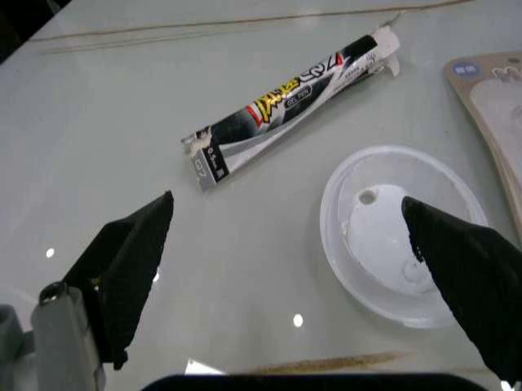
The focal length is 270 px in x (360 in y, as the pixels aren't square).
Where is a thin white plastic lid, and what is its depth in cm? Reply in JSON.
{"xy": [364, 236], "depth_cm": 17.6}
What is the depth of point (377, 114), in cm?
22.6
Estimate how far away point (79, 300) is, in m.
0.066
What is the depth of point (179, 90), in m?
0.291
